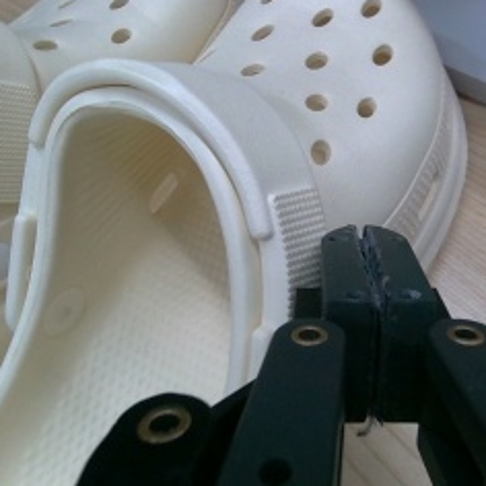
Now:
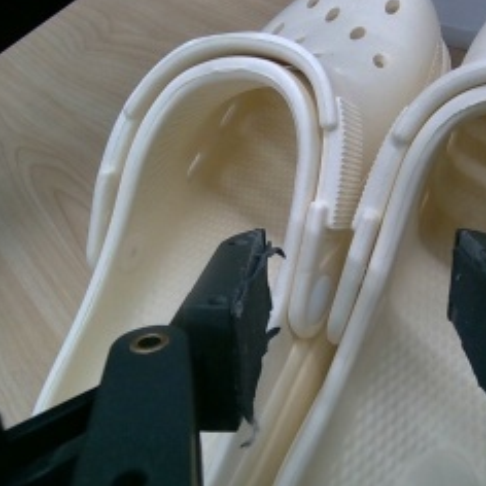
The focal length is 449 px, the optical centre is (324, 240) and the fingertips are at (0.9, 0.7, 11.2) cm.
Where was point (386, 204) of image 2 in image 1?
[37, 205]
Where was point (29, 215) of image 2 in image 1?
out of view
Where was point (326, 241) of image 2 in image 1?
out of view
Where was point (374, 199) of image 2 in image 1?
[28, 198]
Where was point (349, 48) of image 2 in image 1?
[98, 18]
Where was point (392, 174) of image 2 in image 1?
[36, 174]
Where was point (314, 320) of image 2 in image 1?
out of view
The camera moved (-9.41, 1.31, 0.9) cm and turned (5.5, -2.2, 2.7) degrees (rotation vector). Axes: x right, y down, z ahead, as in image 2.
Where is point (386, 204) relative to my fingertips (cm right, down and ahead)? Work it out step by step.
In image 1: (37, 205)
Lens distortion: small
With the camera's turn undone = (37, 205) rotated by (-5.5, 2.2, -2.7) degrees = (61, 261)
Parallax in x = 61 − 386 = -325 px
Pixels from centre = 61 − 324 = -263 px
Depth = (focal length × move right − pixels from centre × move ahead) ÷ parallax = (449 × (-9.41) − (-263) × 0.9) ÷ (-325) = (-4225.09 − (-236.7)) ÷ (-325) = -3988.39 ÷ (-325) = 12.3 cm
Right of the camera = (x − centre x) × depth ÷ focal length = (386 − 324) × 12.3 ÷ 449 = 1.7 cm
Down from the camera = (y − centre y) × depth ÷ focal length = (204 − 240) × 12.3 ÷ 449 = -1.0 cm
Offset = (right, down, depth) − fingertips = (1.7, -1.0, 12.3) − (0.9, 0.7, 11.2) = (0.8, -1.7, 1.1) cm
Between the fingers? no
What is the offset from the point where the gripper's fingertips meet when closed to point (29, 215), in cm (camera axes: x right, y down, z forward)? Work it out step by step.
In image 1: out of view, so can't triangulate
Depth ≈ 27.3 cm
Right of the camera ≈ -18.1 cm
Down from the camera ≈ -1.6 cm
Offset = (right, down, depth) − fingertips = (-18.1, -1.6, 27.3) − (0.9, 0.7, 11.2) = (-19.0, -2.3, 16.1) cm
Between the fingers? no
